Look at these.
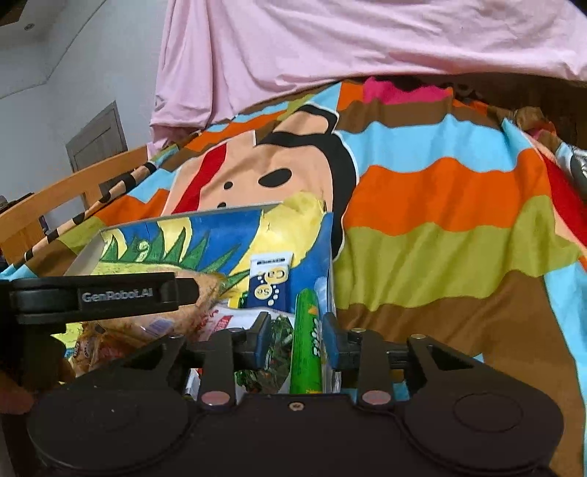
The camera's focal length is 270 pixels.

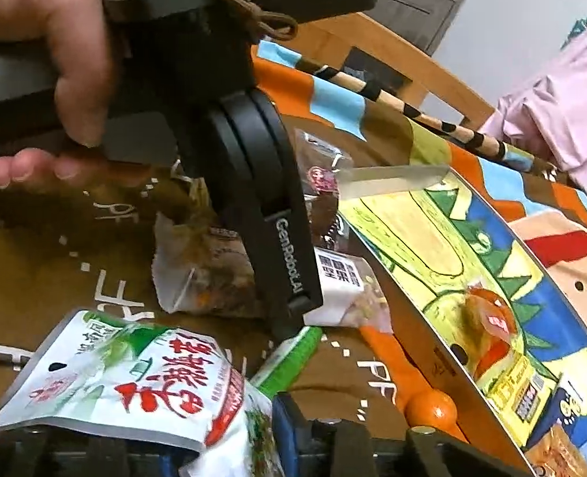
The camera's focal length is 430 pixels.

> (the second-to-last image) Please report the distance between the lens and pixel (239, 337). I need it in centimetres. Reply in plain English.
Estimated at 9.7 cm.
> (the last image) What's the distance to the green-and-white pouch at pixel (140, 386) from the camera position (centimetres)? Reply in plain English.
Approximately 9.7 cm.
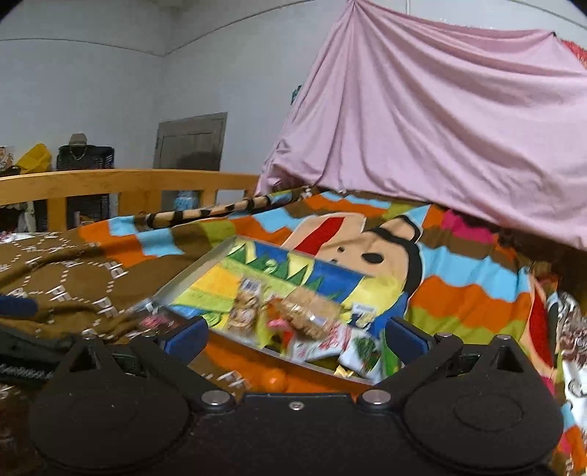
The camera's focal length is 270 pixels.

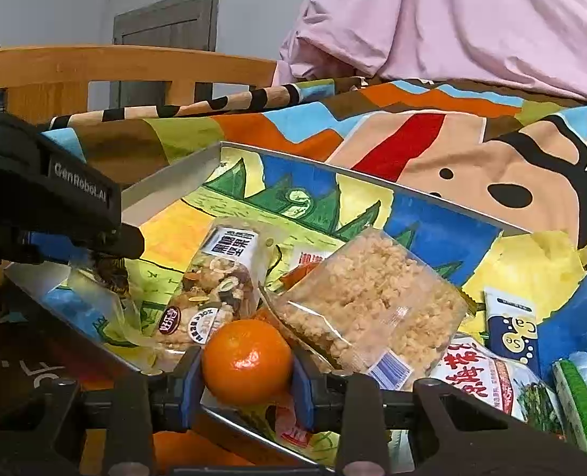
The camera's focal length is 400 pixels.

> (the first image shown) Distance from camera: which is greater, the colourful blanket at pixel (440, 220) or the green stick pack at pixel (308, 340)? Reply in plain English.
My answer is the colourful blanket.
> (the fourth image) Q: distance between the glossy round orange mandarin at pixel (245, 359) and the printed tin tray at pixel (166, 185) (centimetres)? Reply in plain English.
Straight line: 23.9 cm.
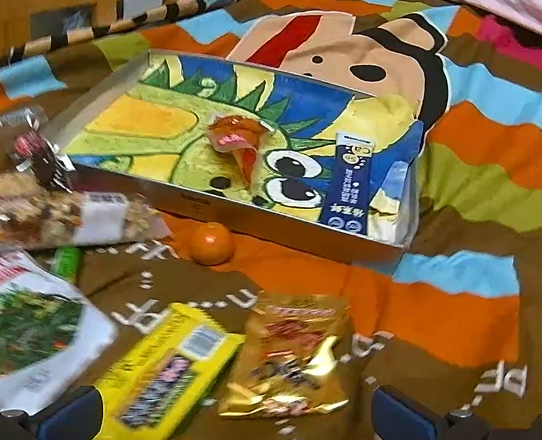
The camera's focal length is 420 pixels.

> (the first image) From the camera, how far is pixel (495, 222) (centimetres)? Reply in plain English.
Close to 21.0 cm.
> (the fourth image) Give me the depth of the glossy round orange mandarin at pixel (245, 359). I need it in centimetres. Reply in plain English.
Somewhere near 11.8 cm.
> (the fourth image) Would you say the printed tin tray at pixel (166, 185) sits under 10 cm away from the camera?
no
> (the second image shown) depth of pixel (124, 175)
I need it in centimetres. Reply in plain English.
Somewhere near 16.1 cm.
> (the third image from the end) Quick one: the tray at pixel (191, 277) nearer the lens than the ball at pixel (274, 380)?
no
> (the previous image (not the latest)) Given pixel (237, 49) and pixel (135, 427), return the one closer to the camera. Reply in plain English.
Going with pixel (135, 427).
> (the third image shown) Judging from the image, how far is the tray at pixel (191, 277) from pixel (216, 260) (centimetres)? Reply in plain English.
About 7.5 cm, straight-line.
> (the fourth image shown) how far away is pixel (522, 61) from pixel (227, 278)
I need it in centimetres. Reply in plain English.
Roughly 53.9 cm in a straight line.
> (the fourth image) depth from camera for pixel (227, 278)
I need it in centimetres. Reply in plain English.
That's 21.1 cm.
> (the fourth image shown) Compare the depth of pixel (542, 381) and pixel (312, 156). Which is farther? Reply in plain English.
Pixel (312, 156) is the more distant one.
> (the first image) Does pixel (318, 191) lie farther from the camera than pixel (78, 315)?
yes
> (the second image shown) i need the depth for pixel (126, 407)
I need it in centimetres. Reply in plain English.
Approximately 8.8 cm.
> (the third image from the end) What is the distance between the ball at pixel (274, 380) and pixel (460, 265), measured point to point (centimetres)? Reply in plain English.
That's roughly 41.6 cm.
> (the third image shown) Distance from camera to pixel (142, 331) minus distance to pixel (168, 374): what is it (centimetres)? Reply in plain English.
I'd say 24.4 cm.
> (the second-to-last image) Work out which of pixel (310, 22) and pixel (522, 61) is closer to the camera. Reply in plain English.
Pixel (522, 61).
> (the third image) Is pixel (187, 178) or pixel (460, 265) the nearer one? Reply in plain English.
Pixel (460, 265) is the nearer one.
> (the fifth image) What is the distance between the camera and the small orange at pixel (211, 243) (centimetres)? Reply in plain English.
It's 29.4 cm away.
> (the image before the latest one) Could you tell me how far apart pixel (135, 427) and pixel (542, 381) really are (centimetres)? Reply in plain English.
Best guess: 21.4 cm.
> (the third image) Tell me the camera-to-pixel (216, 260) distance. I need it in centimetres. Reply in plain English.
It's about 50.3 cm away.
